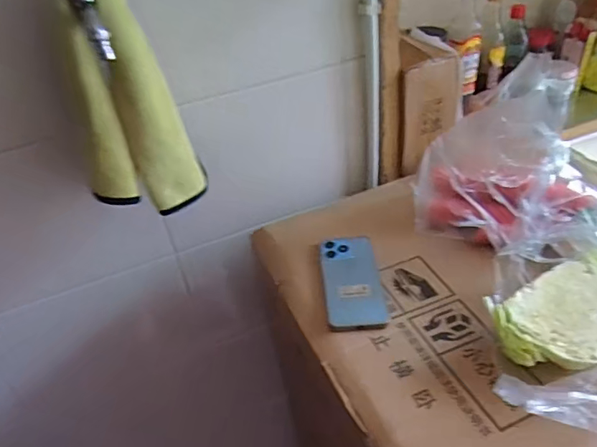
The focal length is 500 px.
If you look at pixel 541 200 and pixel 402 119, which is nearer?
pixel 541 200

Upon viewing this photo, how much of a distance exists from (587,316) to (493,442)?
0.169 m

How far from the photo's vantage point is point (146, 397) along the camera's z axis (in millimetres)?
1499

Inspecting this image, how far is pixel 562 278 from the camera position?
55.3 centimetres

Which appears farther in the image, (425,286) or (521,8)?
(521,8)

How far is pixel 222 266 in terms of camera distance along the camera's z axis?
1658 millimetres

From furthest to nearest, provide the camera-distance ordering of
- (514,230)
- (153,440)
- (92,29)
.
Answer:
(153,440) → (514,230) → (92,29)

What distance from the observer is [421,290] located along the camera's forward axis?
66.6 cm

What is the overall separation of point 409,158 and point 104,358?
1.014 meters

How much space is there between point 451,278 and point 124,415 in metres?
1.147

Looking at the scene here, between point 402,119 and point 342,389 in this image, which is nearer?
point 342,389

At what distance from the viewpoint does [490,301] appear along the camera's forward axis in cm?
54.4

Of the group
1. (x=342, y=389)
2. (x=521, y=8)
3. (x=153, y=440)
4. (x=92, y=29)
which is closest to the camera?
(x=92, y=29)

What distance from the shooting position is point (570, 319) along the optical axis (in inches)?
21.03

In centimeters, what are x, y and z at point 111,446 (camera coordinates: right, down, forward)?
(-52.1, 62.3, 138.9)

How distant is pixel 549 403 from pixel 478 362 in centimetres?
11.9

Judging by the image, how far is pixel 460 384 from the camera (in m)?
0.550

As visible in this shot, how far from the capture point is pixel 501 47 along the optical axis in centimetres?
109.7

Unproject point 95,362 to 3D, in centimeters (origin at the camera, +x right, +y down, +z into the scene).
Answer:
(-55.6, 37.9, 136.1)

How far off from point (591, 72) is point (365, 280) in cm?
84.9

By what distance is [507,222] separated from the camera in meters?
0.673

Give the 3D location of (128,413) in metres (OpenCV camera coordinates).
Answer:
(-0.494, 0.553, 1.445)

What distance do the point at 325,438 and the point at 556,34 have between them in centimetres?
113.1
